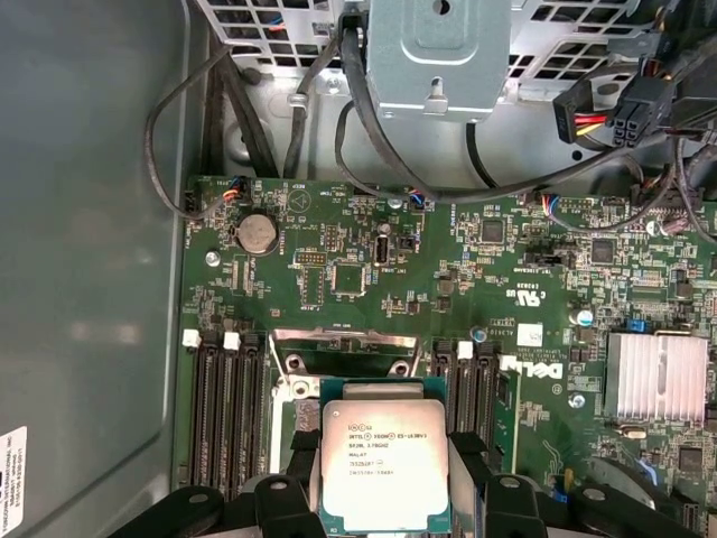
**Question:** The surface at column 225, row 380 or the surface at column 214, row 22, farther from camera?
**Answer:** the surface at column 225, row 380

**Question:** how much behind the surface at column 374, row 27 is the surface at column 389, row 358
A rough figure will do. Spell it out.
**Answer:** eighty-one millimetres

**Question:** Tell me the distance from the camera to the surface at column 715, row 140. A rough figure will do. Spell it out.
**Answer:** one hundred ninety-one millimetres

**Question:** Camera-to-surface at column 679, row 252 range? A rough figure will do. Spell it out.
**Answer:** two hundred thirty millimetres

**Question:** Checking: how far is the surface at column 264, row 218 from my camera right now? A rough figure will do. Spell it out.
**Answer:** two hundred twenty-eight millimetres

